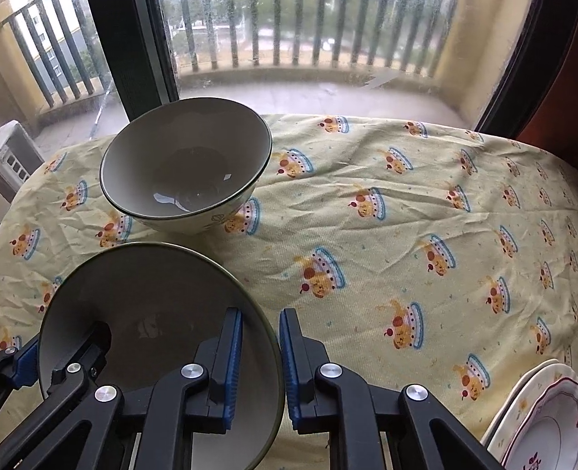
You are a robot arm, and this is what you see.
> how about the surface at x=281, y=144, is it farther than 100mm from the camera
yep
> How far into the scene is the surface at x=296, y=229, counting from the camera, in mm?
~229mm
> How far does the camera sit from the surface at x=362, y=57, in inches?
~17.0in
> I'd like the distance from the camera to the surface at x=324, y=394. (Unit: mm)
~72mm
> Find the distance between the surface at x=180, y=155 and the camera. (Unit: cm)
~21.7cm
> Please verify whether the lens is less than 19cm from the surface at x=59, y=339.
yep
